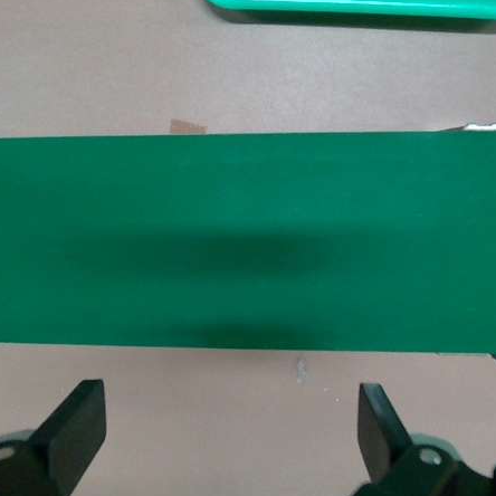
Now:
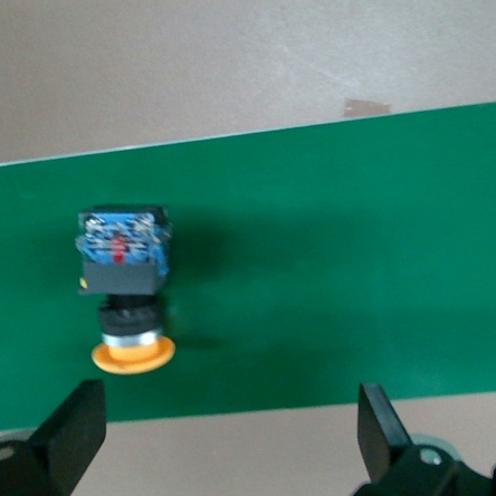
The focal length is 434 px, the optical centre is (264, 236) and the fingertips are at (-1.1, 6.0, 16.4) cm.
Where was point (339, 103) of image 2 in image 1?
[165, 121]
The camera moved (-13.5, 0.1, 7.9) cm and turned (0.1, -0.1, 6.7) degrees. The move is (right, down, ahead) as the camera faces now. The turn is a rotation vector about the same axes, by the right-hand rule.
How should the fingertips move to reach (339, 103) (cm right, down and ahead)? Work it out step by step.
Same point in image 1: (165, 121)
Lens distortion: small
Without the rotation = (165, 121) rotated by (-0.1, 0.1, -6.7) degrees = (153, 134)
Disparity in x = 153 − 339 = -186 px
Pixels from centre = 153 − 264 = -111 px
Depth = (focal length × move right − pixels from centre × move ahead) ÷ disparity = (434 × (-13.5) − (-111) × 7.9) ÷ (-186) = (-5859 − (-876.9)) ÷ (-186) = -4982.1 ÷ (-186) = 26.8 cm
Right of the camera = (x − centre x) × depth ÷ focal length = (339 − 264) × 26.8 ÷ 434 = 4.6 cm
Down from the camera = (y − centre y) × depth ÷ focal length = (103 − 236) × 26.8 ÷ 434 = -8.2 cm
Offset = (right, down, depth) − fingertips = (4.6, -8.2, 26.8) − (-1.1, 6.0, 16.4) = (5.7, -14.2, 10.4) cm
Would the fingertips close on that exact spot? no
